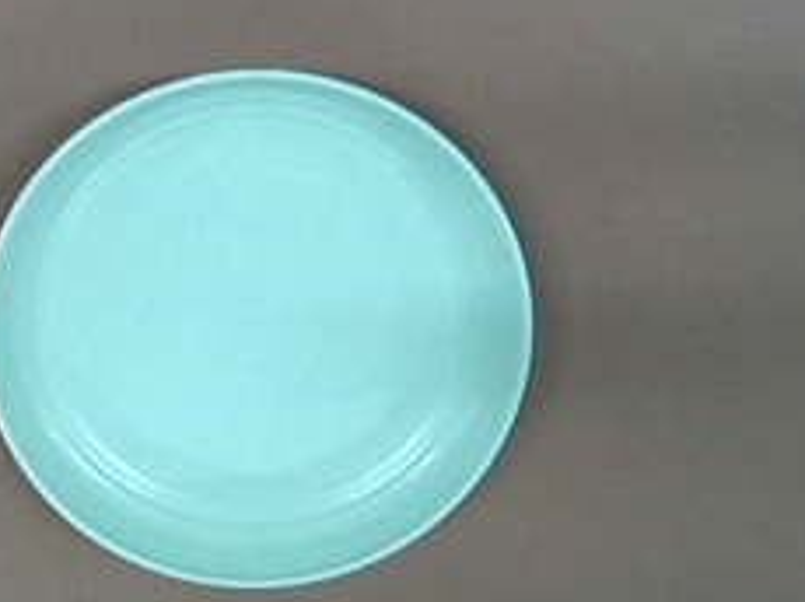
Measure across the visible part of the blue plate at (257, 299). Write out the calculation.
Real size ≈ 19.6 cm
Opposite edges: (255, 71), (255, 586)
Apparent size = 586 - 71 = 515 px
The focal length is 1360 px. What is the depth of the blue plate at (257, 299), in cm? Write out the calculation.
Distance = focal length · real size / apparent size = 1360 · 19.6 / 515 = 51.8 cm
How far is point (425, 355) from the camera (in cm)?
51.1
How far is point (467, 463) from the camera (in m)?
0.504
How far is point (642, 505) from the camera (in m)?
0.535
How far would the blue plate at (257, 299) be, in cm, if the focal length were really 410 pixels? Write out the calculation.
Distance = focal length · real size / apparent size = 410 · 19.6 / 515 = 15.6 cm
